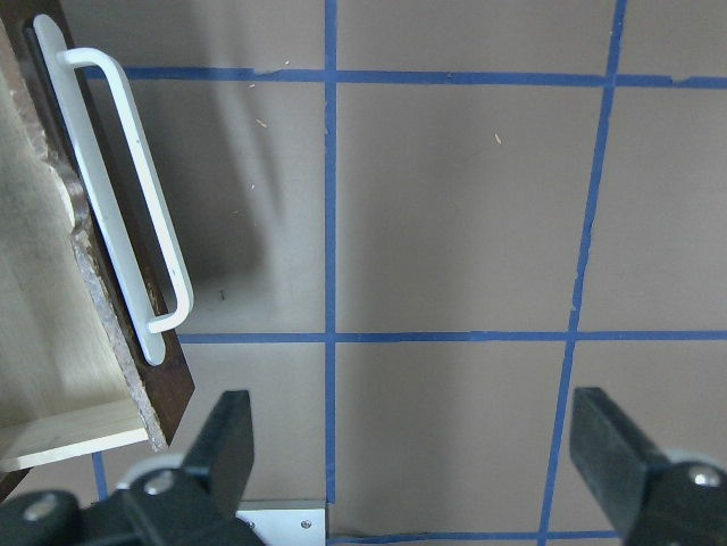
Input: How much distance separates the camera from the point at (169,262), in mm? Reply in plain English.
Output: In camera coordinates, the point at (169,262) has a depth of 326 millimeters.
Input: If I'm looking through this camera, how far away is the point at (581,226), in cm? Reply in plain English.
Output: Measured from the camera, the point at (581,226) is 48.5 centimeters away.
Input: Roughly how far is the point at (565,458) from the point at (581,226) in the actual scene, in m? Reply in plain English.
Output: A string stretched from the point at (565,458) to the point at (581,226) would measure 0.251 meters.
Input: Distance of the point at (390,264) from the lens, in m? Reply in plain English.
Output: Along the camera's viewing axis, the point at (390,264) is 0.488 meters out.
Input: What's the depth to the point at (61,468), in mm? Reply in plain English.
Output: The depth of the point at (61,468) is 534 millimeters.
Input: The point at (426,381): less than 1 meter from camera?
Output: Yes
